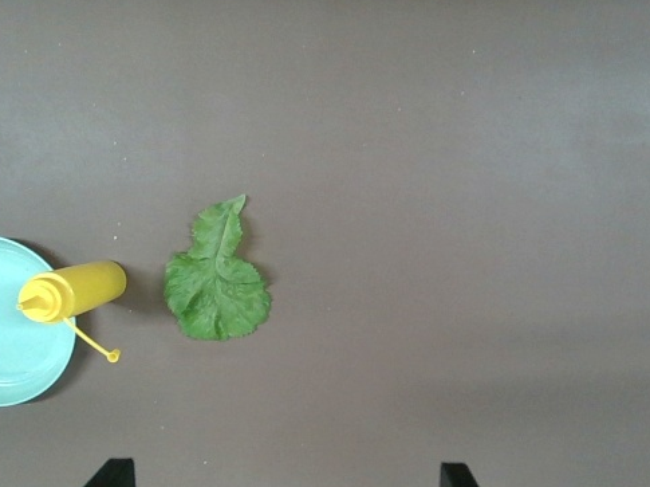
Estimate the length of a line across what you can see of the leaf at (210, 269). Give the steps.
Physical span ≈ 14.6 cm
Opposite edges: (197, 217), (228, 339)
Span in the image = √((228 − 197)² + (339 − 217)²) = 126 px
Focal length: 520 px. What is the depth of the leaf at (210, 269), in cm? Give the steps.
Distance from the camera = focal length × physical span / span in the image = 520 × 14.6 / 126 = 60.3 cm
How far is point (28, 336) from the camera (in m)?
0.603
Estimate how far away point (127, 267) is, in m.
0.601
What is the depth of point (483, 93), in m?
0.582
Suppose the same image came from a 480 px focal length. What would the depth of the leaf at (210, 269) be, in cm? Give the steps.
Distance from the camera = focal length × physical span / span in the image = 480 × 14.6 / 126 = 55.6 cm
